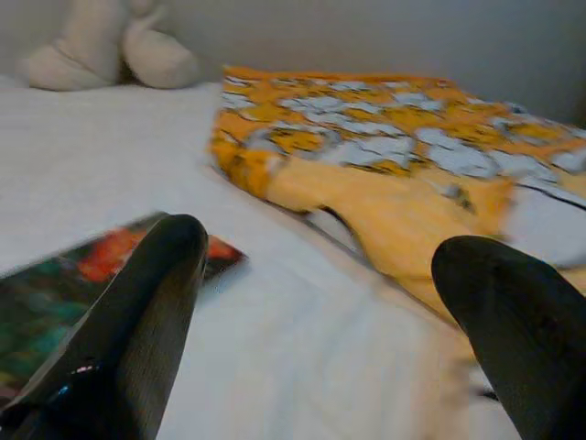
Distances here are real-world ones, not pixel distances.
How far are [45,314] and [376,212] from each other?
0.28 m

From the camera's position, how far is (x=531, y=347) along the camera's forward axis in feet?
0.22

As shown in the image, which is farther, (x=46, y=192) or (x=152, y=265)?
(x=46, y=192)

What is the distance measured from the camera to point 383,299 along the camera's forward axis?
30.8 cm

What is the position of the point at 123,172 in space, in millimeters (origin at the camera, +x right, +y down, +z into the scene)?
(-241, -66, 520)

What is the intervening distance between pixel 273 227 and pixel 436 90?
84.0 centimetres

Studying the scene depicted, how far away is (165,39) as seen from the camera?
97.6cm

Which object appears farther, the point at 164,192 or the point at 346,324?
the point at 164,192

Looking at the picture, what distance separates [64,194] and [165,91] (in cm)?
57.1

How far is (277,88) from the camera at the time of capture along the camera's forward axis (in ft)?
3.23

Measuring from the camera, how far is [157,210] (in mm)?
431

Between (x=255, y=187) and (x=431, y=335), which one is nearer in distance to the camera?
(x=431, y=335)

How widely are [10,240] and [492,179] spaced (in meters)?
0.58

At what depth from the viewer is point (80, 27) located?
920 mm

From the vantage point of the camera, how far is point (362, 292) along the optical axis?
1.032ft

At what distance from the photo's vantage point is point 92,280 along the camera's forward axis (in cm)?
30.6

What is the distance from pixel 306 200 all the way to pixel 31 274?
259 millimetres

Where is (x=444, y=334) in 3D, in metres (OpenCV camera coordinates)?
(0.113, 0.086, 0.277)

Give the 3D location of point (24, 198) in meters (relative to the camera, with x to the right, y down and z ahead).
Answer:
(-0.327, -0.026, 0.447)

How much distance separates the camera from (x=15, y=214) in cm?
41.2

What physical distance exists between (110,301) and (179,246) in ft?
0.08

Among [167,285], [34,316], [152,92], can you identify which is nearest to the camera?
[167,285]

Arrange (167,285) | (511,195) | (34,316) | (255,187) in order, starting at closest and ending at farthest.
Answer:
(167,285) → (34,316) → (511,195) → (255,187)
